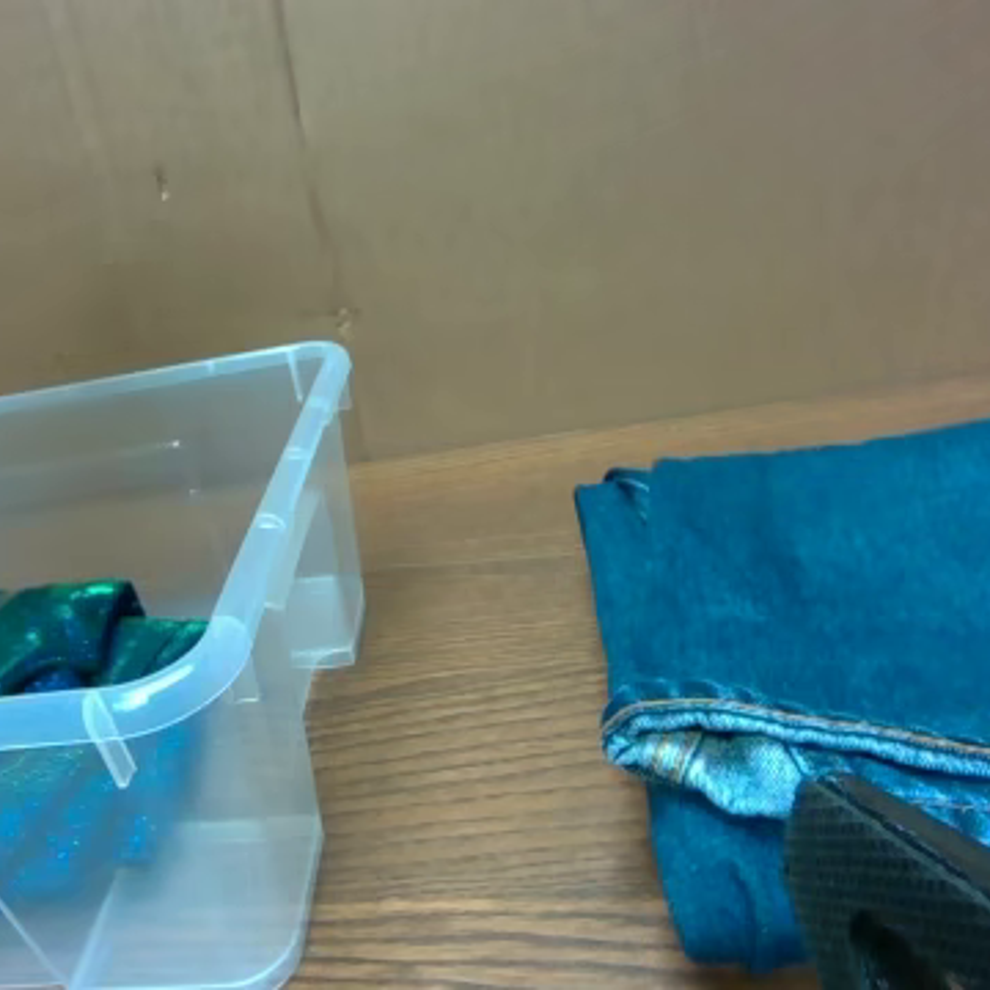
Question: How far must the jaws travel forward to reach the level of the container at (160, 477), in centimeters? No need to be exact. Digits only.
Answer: 37

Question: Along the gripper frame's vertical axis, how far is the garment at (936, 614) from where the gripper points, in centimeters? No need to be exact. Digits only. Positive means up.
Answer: -10

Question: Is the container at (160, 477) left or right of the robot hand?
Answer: left

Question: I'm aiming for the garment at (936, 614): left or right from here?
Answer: right

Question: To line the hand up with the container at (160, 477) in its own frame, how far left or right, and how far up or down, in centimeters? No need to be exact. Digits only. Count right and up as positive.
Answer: [-11, -12]

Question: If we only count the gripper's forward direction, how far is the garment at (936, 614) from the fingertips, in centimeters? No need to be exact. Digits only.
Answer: 19

